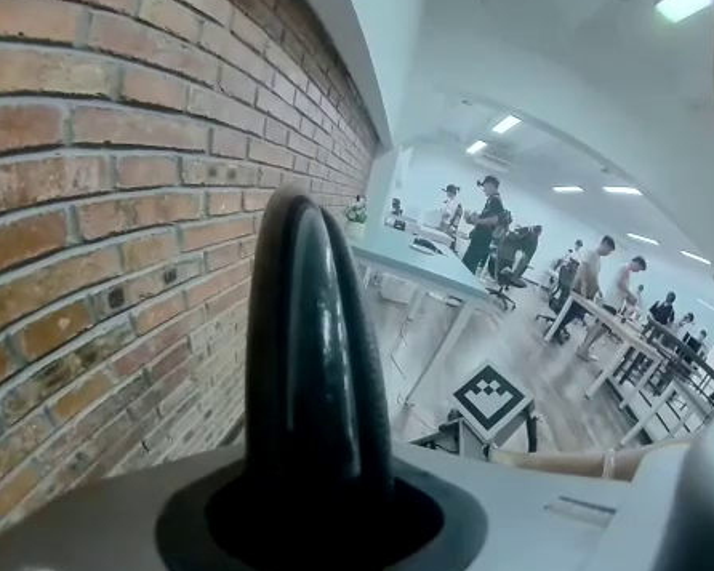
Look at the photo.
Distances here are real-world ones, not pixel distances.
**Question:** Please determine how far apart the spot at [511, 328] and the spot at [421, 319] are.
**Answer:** ~160.1cm

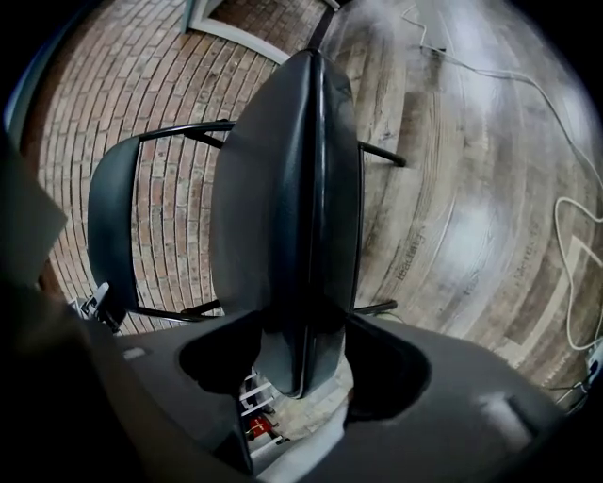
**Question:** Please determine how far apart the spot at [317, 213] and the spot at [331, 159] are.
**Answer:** ~3.0cm

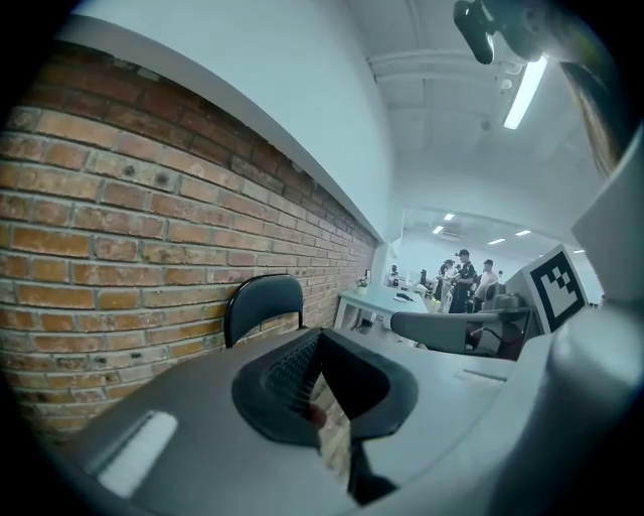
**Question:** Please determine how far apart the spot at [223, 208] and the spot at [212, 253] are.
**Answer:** ~13.8cm

